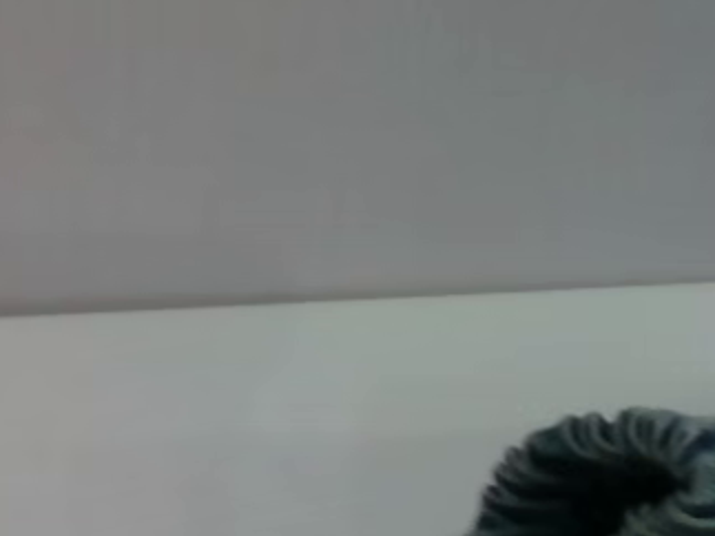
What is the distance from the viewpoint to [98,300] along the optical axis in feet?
1.084

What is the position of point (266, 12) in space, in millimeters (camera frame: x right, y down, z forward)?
(-20, -55, 292)

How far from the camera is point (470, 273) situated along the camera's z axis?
0.352 metres

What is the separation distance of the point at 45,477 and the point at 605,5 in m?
0.163

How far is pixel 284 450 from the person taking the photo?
300mm

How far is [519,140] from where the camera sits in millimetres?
328

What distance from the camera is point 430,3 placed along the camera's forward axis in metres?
0.300

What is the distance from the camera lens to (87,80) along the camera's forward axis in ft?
0.962

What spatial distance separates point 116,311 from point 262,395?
0.047m

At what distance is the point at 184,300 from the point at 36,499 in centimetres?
7.3

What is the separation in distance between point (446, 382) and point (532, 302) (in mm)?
41

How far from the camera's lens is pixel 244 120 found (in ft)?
1.011

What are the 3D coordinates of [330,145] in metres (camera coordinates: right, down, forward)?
(-0.006, -0.029, 0.317)

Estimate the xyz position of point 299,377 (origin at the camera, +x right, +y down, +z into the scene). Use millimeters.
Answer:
(-14, 26, 318)

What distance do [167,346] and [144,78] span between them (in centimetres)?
6.5

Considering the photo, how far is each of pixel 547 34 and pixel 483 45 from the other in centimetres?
1.5

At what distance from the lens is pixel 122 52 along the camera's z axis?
29.1 centimetres

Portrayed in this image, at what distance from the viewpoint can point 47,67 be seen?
28.9cm
